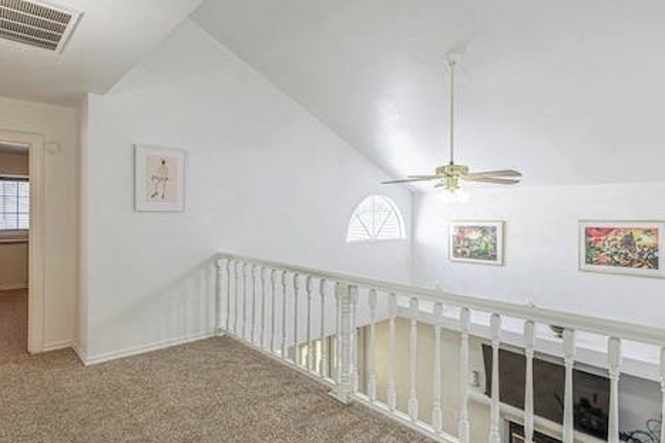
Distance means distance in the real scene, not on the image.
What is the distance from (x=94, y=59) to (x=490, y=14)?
2.99m

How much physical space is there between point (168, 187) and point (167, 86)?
3.30 feet

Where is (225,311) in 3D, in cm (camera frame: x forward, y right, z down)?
(427, -115, 96)

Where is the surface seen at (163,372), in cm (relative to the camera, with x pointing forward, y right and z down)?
(329, -140, 125)

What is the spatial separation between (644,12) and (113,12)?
137 inches

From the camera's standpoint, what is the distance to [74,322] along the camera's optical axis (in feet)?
12.6

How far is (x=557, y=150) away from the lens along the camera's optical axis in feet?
15.5

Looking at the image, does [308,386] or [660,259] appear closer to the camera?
[308,386]

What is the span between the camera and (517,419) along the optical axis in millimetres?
5699

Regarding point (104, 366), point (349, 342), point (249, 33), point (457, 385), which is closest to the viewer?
point (349, 342)

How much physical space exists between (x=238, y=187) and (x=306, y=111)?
4.82 ft

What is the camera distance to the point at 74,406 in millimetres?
2693

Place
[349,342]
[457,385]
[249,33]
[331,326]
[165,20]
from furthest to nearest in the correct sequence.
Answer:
1. [457,385]
2. [331,326]
3. [249,33]
4. [349,342]
5. [165,20]

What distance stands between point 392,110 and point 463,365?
3.35 m

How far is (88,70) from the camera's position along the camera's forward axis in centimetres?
291

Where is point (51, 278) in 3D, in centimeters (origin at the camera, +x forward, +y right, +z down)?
(375, -266, 54)

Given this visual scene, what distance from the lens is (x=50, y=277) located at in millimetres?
3742

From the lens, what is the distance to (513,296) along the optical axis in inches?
236

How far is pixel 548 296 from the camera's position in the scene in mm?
5609

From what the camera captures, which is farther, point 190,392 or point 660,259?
point 660,259

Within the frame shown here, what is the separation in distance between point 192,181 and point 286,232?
138cm

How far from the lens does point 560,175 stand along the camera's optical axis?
5.22 metres

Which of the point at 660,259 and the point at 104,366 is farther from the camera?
the point at 660,259
